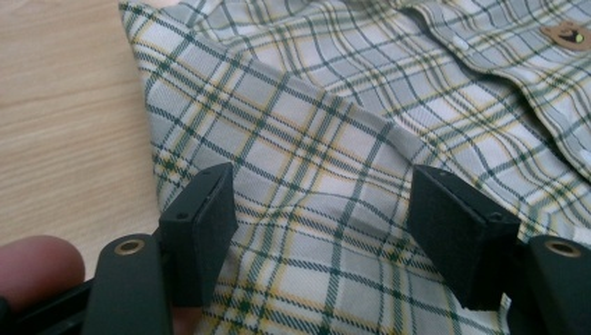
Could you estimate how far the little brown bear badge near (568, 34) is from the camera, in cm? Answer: 18.5 cm
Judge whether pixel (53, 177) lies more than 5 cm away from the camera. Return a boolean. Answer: true
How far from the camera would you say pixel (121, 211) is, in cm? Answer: 10.8 cm
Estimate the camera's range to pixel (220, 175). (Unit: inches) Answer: 3.3 in
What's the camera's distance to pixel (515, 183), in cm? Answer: 12.9 cm
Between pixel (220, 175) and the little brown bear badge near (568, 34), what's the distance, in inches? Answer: 9.0 in
